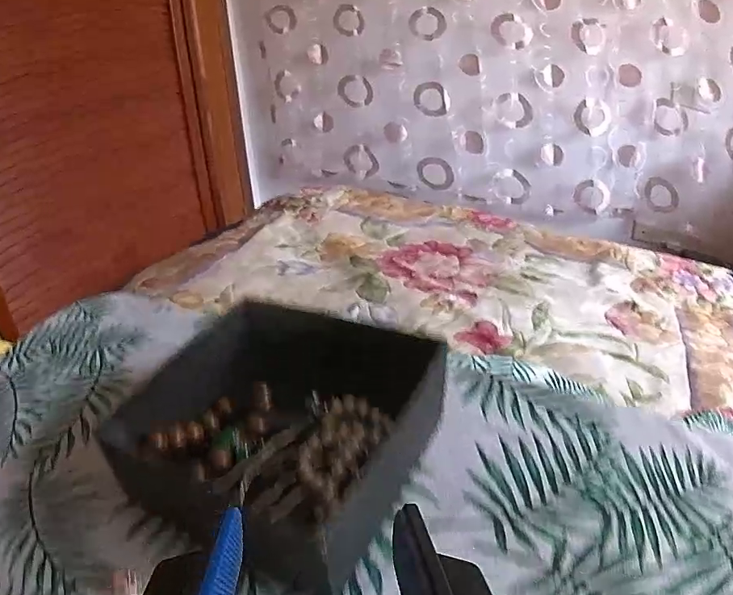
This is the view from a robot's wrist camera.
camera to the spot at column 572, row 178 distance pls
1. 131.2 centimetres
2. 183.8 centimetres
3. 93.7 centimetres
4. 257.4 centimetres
2
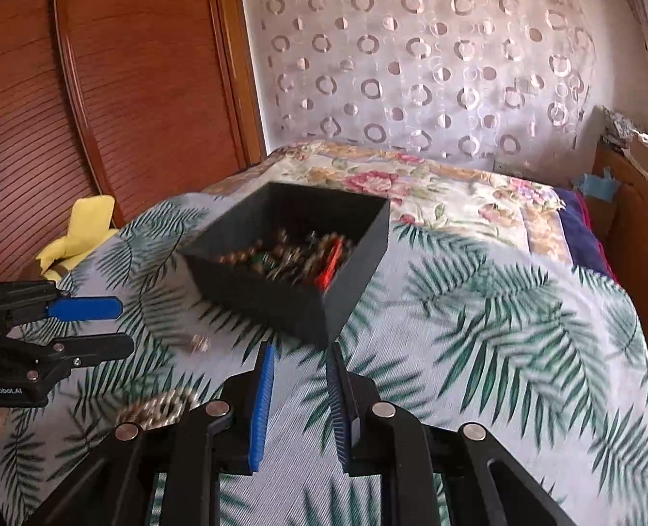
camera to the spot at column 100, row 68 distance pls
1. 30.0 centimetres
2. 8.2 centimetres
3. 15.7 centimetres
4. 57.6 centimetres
4
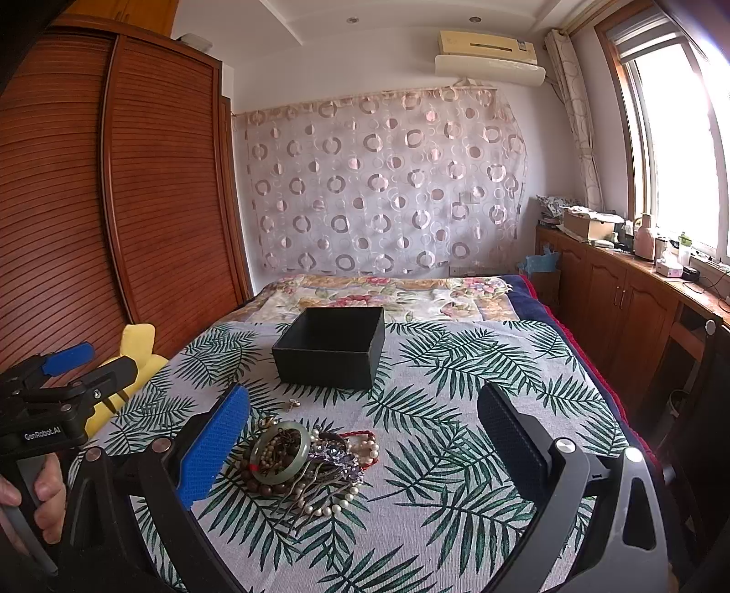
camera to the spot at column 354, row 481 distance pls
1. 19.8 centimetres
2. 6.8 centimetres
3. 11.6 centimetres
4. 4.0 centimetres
1
